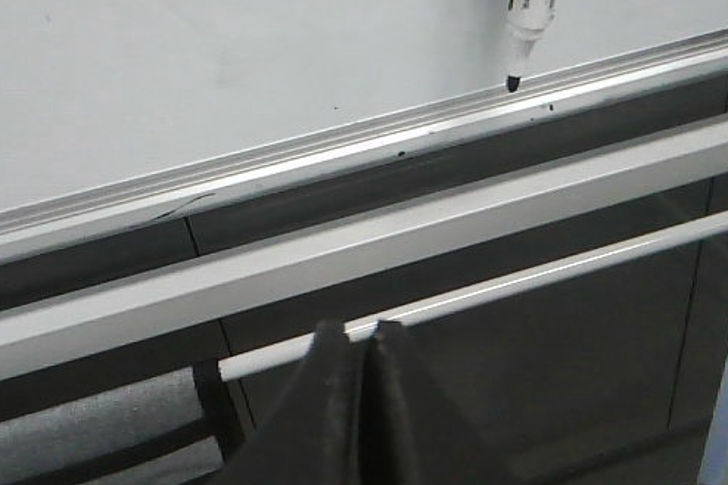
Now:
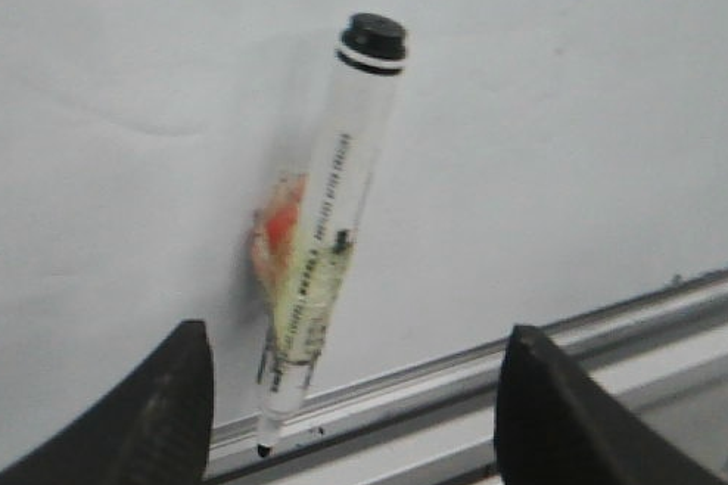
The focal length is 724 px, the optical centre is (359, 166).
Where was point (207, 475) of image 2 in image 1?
[456, 138]
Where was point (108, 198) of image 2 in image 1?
out of view
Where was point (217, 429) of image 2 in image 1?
[464, 96]
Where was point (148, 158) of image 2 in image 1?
out of view
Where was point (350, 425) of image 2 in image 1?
[577, 103]
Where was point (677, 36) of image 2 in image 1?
out of view
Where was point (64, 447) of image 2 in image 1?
on the gripper
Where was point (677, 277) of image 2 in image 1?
out of view
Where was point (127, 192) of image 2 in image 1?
out of view
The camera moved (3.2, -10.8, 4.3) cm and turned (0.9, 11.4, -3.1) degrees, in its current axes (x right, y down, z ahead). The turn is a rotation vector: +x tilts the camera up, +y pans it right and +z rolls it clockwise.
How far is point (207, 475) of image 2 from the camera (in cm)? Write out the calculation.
In image 1: (456, 138)
Lens distortion: small
Without the rotation = (456, 138) rotated by (-0.9, -11.4, 3.1) degrees = (312, 151)
Parallax in y = 151 - 475 = -324 px
Pixels from centre = 151 - 166 = -15 px
Depth = (focal length * move down - pixels from centre * move ahead) / parallax = (724 * (-10.8) - (-15) * 4.3) / (-324) = (-7819.2 - (-64.5)) / (-324) = -7754.7 / (-324) = 23.9 cm
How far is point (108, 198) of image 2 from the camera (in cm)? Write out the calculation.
In image 1: out of view, so can't triangulate
Depth by eye ≈ 17.3 cm
